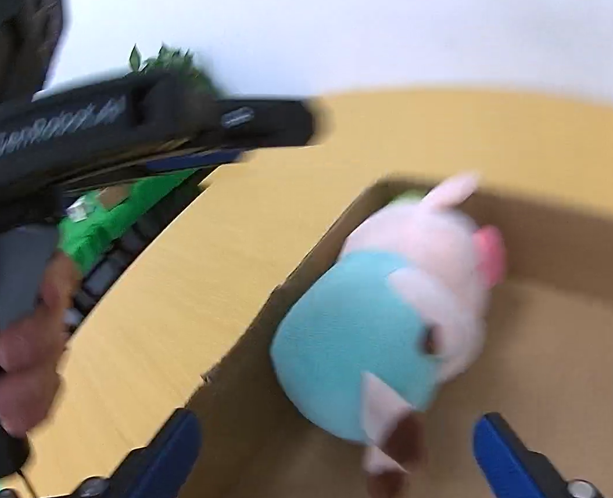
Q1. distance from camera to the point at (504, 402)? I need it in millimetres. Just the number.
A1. 184

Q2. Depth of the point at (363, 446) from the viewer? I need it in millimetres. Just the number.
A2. 200

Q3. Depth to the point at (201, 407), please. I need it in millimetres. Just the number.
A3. 180

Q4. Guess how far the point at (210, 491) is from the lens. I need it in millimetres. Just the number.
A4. 194

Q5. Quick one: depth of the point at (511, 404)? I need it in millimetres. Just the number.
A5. 181

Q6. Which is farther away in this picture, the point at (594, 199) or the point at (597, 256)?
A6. point at (594, 199)

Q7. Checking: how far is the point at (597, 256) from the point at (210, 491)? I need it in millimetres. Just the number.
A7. 316

